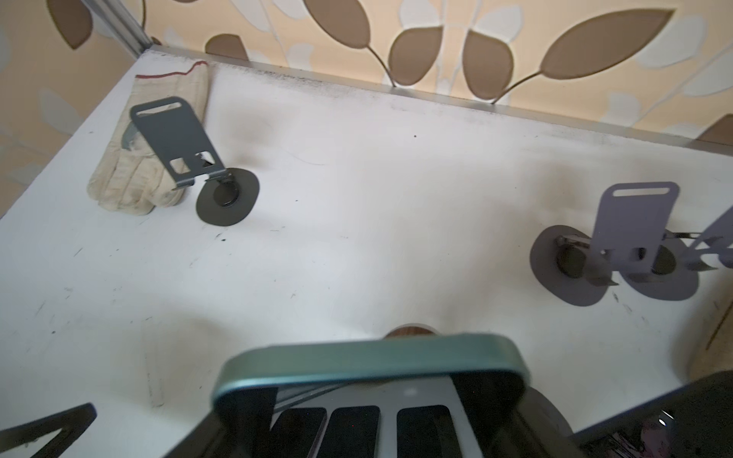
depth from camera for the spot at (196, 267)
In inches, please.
About 12.3 in

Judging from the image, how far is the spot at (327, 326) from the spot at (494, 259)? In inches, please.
About 8.0 in

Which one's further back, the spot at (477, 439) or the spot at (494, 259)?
The spot at (494, 259)

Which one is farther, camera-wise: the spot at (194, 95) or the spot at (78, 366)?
The spot at (194, 95)

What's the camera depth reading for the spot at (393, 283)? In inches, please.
About 11.6 in

